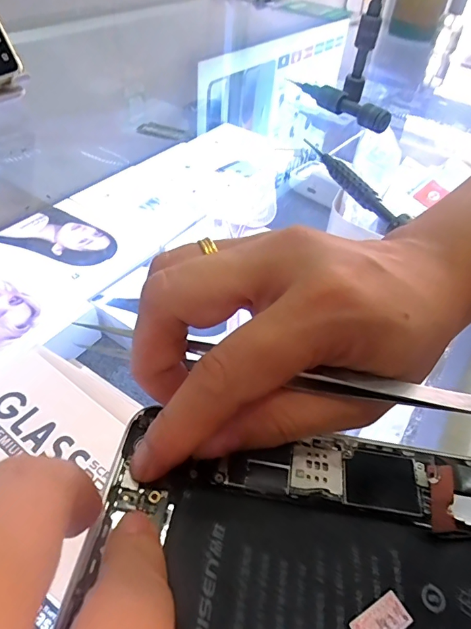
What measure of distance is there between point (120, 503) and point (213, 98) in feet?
7.65

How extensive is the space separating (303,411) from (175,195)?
0.58m

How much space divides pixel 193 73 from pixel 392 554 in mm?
2172

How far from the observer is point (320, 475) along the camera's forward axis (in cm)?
13.7

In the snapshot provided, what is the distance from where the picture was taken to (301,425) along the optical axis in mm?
133

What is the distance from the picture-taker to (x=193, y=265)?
0.13 metres

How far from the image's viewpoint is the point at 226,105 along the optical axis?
2.26 m

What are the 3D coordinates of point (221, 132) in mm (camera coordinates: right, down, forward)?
(-27, -354, 830)

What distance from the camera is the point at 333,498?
132 millimetres

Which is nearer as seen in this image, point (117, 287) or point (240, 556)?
point (240, 556)

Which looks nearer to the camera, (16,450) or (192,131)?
(16,450)

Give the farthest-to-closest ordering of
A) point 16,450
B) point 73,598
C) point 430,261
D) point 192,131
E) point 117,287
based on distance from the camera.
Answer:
point 192,131, point 117,287, point 16,450, point 430,261, point 73,598

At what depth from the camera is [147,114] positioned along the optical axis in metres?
1.86

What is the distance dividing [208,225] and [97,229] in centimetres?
15.3

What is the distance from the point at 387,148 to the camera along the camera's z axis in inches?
26.84

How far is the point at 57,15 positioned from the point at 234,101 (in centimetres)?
96.5

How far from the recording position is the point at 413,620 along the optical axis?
113mm

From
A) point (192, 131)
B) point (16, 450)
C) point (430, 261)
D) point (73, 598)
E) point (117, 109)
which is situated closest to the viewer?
point (73, 598)

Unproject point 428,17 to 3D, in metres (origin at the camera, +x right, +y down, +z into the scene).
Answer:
(0.246, -0.377, 0.536)

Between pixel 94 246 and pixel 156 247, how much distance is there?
79mm

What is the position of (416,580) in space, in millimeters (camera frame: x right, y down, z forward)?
(50, 73, 120)

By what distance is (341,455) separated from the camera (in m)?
0.14

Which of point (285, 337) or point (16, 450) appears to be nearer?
point (285, 337)
